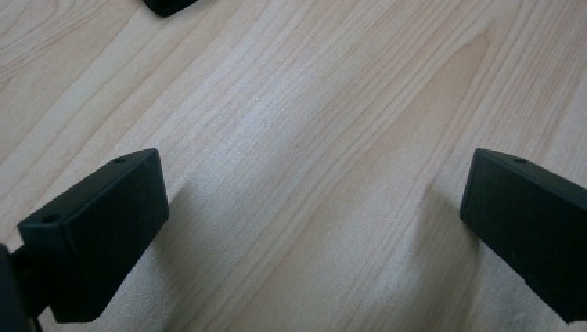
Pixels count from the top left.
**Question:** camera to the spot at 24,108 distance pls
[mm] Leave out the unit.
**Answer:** 108

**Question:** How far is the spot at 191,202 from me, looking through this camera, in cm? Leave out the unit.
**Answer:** 9.5

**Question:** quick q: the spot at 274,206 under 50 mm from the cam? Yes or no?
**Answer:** no

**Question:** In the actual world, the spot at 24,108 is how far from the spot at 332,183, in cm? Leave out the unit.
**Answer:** 11.4

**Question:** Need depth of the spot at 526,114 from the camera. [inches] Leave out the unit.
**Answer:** 4.3

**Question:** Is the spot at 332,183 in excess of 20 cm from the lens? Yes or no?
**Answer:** no

